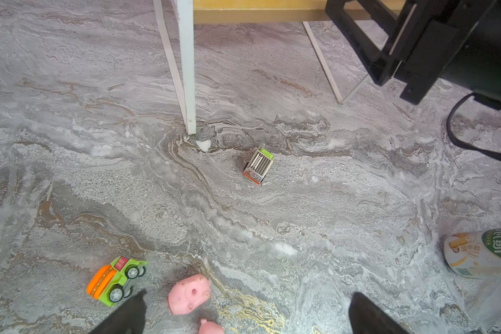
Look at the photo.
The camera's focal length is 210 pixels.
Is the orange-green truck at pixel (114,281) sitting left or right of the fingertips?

left

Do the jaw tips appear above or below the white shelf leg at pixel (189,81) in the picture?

below

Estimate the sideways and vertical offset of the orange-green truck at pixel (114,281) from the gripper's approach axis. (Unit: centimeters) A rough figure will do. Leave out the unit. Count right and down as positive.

-13, 9

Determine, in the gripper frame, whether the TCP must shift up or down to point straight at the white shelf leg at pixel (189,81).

up

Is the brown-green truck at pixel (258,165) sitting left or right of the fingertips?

right

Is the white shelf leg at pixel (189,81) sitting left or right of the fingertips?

left

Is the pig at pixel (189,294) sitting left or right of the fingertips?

left

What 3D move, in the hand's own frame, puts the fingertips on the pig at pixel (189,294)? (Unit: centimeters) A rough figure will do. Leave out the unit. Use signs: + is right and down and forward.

-6, 11, 9

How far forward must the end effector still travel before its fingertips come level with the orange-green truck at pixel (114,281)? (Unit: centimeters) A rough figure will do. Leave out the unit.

9

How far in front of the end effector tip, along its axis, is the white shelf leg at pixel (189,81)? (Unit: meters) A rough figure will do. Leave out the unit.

0.18

